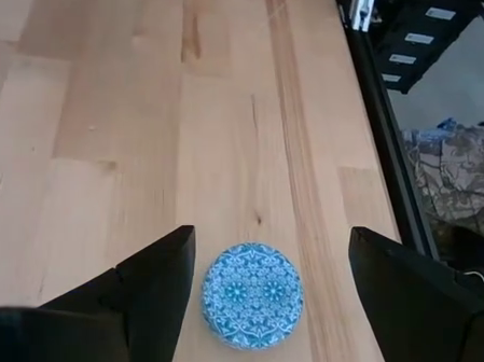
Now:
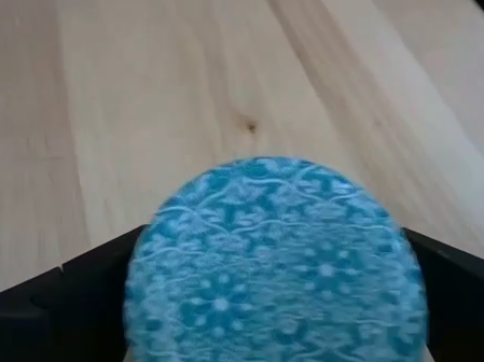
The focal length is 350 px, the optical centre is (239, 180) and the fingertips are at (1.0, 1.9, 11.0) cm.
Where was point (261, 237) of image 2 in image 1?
[254, 273]
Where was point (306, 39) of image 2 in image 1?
[298, 182]
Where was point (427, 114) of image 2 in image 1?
[340, 242]
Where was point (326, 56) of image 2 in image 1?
[304, 194]
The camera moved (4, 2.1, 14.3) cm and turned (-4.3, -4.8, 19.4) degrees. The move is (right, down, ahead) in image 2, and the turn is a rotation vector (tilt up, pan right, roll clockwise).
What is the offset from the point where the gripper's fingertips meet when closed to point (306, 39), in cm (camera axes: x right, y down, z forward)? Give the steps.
Same point in image 1: (298, 182)
Lens distortion: small
Corrected for the turn = (298, 182) rotated by (4.3, 4.8, -19.4) degrees = (321, 131)
Disparity in y = 131 - 39 = 92 px
Pixels from centre = 131 - 180 = -49 px
Depth = (focal length × move down - pixels from centre × move ahead) / disparity = (350 × 2.1 - (-49) × 14.3) / 92 = (735 - (-700.7)) / 92 = 1435.7 / 92 = 15.6 cm
Right of the camera = (x - centre x) × depth / focal length = (306 - 239) × 15.6 / 350 = 3.0 cm
Down from the camera = (y - centre y) × depth / focal length = (39 - 180) × 15.6 / 350 = -6.3 cm
From the fingertips = (right, down, depth) - fingertips = (3.0, -6.3, 15.6) - (1.0, 1.9, 11.0) = (2.0, -8.2, 4.6) cm
Would closing now pinch that exact spot? no
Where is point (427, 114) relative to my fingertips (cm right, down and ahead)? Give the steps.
Same point in image 1: (340, 242)
Lens distortion: small
Corrected for the turn = (340, 242) rotated by (4.3, 4.8, -19.4) degrees = (382, 174)
Disparity in y = 174 - 114 = 60 px
Pixels from centre = 174 - 180 = -6 px
Depth = (focal length × move down - pixels from centre × move ahead) / disparity = (350 × 2.1 - (-6) × 14.3) / 60 = (735 - (-85.8)) / 60 = 820.8 / 60 = 13.7 cm
Right of the camera = (x - centre x) × depth / focal length = (427 - 239) × 13.7 / 350 = 7.4 cm
Down from the camera = (y - centre y) × depth / focal length = (114 - 180) × 13.7 / 350 = -2.6 cm
From the fingertips = (right, down, depth) - fingertips = (7.4, -2.6, 13.7) - (1.0, 1.9, 11.0) = (6.4, -4.5, 2.7) cm
Would closing now pinch that exact spot? no
